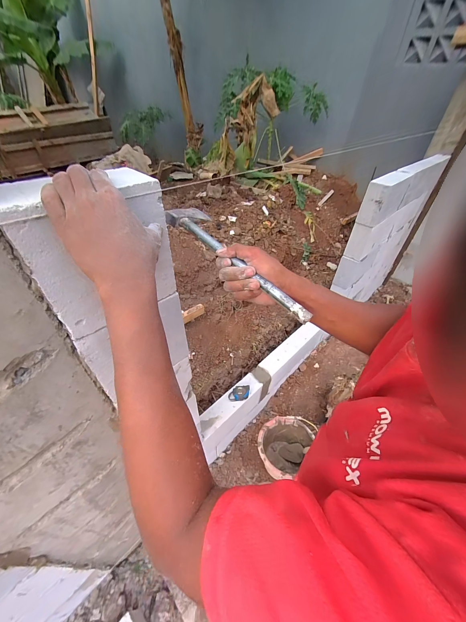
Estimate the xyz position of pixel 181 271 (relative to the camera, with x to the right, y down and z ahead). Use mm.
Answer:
(-335, -260, 1539)

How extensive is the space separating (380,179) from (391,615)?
148.3cm

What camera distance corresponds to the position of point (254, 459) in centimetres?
125.9

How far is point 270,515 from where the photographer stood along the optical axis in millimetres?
175

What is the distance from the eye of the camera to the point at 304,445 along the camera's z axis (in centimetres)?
122.7

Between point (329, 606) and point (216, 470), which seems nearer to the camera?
point (329, 606)

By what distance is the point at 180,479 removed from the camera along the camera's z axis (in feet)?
0.682

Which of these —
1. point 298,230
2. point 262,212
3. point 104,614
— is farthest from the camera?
point 298,230

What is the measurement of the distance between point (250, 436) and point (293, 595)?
131.3 centimetres

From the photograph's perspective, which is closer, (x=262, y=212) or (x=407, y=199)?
(x=407, y=199)

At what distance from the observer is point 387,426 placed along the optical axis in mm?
217

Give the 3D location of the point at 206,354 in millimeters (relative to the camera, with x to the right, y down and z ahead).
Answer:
(-174, 285, 1546)

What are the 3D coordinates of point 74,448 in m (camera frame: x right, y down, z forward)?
(-0.314, 0.272, 0.469)

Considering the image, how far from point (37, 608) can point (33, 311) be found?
1.005 meters

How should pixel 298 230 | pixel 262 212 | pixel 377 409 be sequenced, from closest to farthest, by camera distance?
pixel 377 409 → pixel 262 212 → pixel 298 230

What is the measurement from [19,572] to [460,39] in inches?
127.91

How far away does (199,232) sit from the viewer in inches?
16.86

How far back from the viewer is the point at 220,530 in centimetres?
18.3

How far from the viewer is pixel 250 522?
17.8cm

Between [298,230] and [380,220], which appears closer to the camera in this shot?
[380,220]

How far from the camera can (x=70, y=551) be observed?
68.2 centimetres

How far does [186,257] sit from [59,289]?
1.299 m

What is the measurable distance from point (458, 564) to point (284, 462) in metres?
1.299
